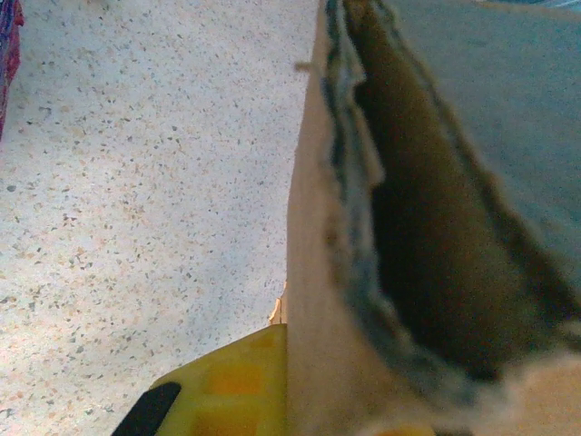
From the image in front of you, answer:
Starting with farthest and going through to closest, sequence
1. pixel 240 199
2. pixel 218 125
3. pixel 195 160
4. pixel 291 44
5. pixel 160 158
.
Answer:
pixel 291 44 → pixel 240 199 → pixel 218 125 → pixel 195 160 → pixel 160 158

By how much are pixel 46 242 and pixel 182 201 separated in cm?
9.3

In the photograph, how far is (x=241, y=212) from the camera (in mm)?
310

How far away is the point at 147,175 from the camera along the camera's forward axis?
229 mm

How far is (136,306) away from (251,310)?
0.120m

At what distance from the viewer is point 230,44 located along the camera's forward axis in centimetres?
30.6

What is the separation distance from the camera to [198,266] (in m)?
0.265

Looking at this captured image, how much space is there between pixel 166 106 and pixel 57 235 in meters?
0.112

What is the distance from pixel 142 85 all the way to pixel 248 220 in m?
0.139

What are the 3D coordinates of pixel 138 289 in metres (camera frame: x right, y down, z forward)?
(-0.095, 0.045, 0.220)

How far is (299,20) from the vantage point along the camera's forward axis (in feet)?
1.368

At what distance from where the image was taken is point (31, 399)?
0.551 ft

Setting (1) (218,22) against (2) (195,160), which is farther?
(1) (218,22)

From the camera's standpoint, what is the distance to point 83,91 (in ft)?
0.638

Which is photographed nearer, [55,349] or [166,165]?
[55,349]

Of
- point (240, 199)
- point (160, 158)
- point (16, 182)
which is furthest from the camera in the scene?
point (240, 199)

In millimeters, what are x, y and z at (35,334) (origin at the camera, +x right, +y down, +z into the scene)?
(-124, 57, 170)

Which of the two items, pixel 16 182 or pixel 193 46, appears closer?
pixel 16 182

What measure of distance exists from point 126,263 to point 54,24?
5.31 inches

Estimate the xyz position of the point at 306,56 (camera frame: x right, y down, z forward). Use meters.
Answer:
(0.019, -0.196, 0.430)

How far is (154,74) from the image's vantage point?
9.30 inches

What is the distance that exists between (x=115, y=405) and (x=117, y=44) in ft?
0.705

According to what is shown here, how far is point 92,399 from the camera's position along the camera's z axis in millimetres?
192
